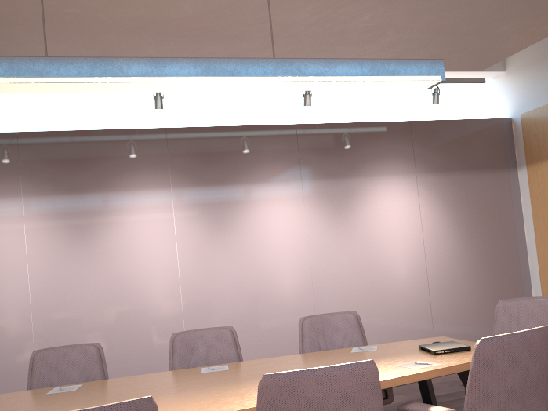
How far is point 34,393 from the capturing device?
4192 millimetres

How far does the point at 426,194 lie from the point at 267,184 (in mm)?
2119

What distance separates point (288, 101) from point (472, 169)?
258cm

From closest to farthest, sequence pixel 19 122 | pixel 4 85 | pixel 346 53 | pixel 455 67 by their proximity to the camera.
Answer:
pixel 4 85
pixel 346 53
pixel 455 67
pixel 19 122

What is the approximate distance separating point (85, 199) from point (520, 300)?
4.74m

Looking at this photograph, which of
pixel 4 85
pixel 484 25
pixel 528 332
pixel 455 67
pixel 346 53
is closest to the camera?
pixel 528 332

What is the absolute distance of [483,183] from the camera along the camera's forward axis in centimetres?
909

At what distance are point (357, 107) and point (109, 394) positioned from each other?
604cm

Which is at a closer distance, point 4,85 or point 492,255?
point 4,85

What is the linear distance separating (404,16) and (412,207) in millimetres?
3965

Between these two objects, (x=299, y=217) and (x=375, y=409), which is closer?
(x=375, y=409)

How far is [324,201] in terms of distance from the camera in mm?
8407

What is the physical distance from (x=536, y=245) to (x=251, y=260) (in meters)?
3.83

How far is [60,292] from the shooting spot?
7424 millimetres

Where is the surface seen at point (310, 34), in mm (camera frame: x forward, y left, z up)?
(5355, -278, 1310)

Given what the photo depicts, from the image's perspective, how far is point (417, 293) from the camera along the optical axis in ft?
28.3

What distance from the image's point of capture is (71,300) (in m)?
7.45

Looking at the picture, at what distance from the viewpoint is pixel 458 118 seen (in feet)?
31.1

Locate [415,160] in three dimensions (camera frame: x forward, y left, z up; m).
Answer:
(8.84, -1.82, 0.58)

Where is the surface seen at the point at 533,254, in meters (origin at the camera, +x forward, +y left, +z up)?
(9.06, -3.45, -0.65)

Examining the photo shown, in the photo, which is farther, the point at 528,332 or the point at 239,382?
the point at 239,382

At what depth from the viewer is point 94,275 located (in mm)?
7539

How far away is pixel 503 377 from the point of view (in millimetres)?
3014
